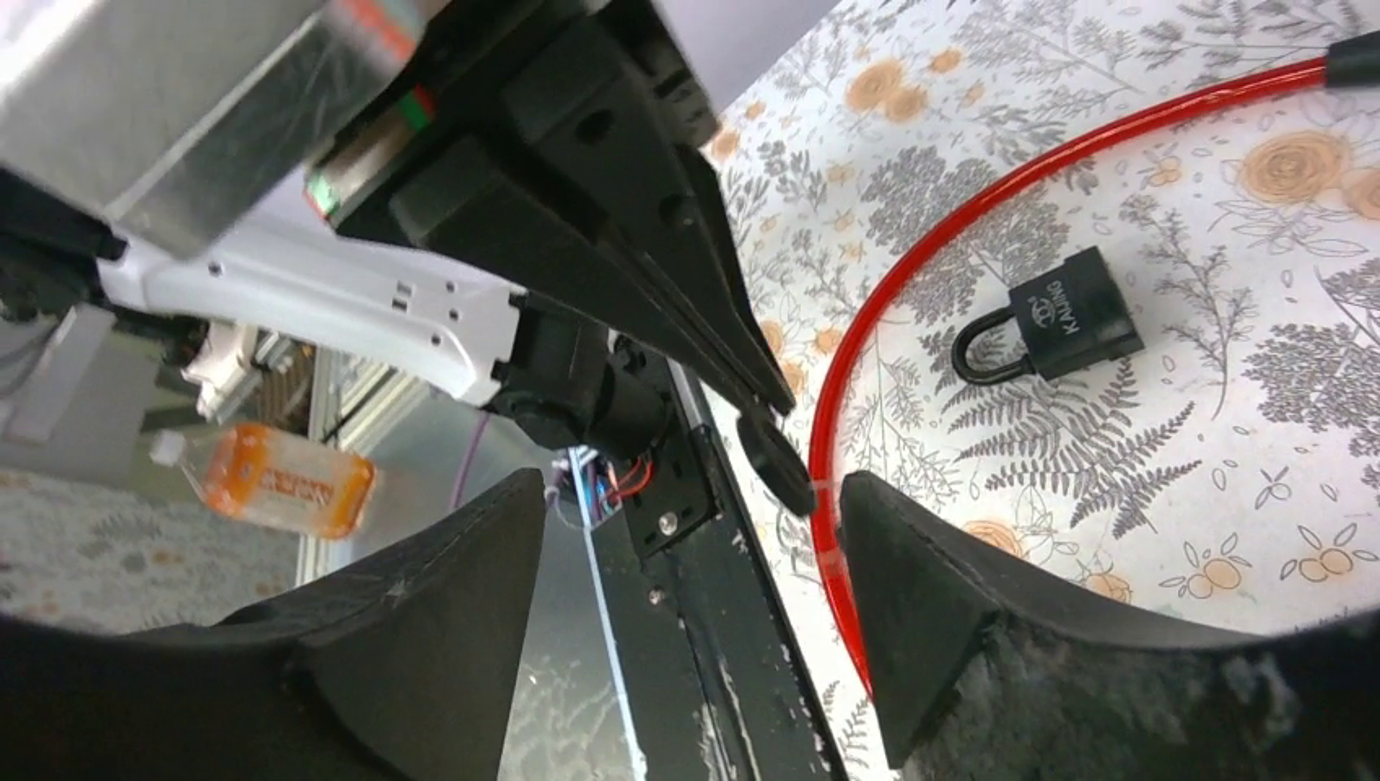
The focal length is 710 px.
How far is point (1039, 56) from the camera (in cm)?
44.6
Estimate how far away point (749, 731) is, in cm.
39.8
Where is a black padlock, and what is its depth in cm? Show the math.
Location: (1076, 326)
Opposite edges: (1015, 287), (1059, 375)
Apparent size = √((1059 − 1015)² + (375 − 287)²) = 98 px
Real size ≈ 5.1 cm
Distance = focal length × real size / apparent size = 710 × 5.1 / 98 = 36.9 cm
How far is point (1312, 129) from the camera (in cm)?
33.2
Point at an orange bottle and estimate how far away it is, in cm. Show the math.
Location: (270, 479)
Opposite edges: (245, 520), (275, 430)
Apparent size = √((275 − 245)² + (520 − 430)²) = 95 px
Real size ≈ 9.4 cm
Distance = focal length × real size / apparent size = 710 × 9.4 / 95 = 70.3 cm
